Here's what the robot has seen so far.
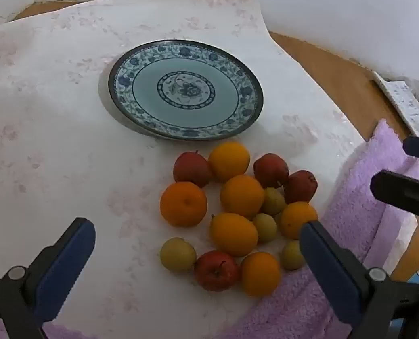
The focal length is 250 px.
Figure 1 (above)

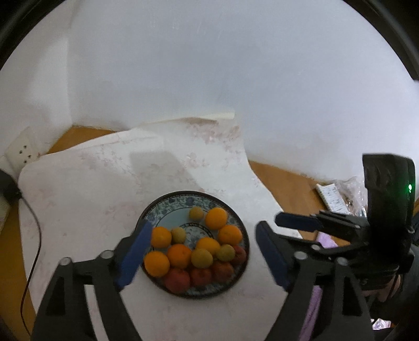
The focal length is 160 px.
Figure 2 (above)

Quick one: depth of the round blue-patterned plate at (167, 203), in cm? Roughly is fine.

Maybe 26 cm.

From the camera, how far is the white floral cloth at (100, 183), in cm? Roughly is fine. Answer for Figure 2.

Maybe 25 cm.

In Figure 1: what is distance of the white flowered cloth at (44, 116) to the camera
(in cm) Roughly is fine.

Roughly 22 cm from the viewpoint.

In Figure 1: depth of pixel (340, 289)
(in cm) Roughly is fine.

I'd estimate 7 cm.

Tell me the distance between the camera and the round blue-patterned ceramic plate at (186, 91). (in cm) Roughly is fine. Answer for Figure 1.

Approximately 28 cm.

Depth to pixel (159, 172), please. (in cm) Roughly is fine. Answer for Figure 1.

Roughly 22 cm.

